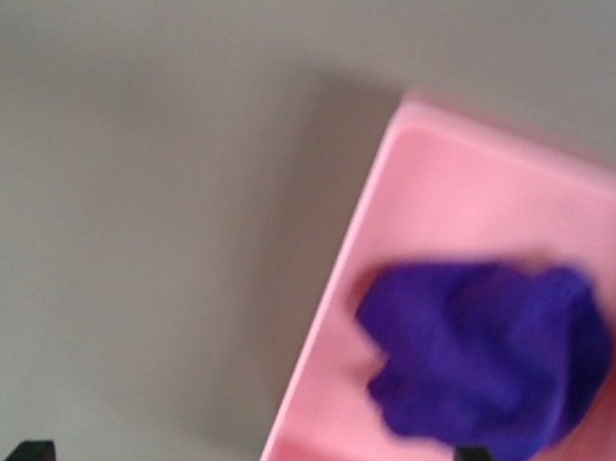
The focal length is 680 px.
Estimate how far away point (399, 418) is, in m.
0.481
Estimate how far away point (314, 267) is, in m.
0.490
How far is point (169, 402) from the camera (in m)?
0.553
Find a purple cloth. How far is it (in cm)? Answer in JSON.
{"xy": [498, 350], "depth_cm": 44.9}
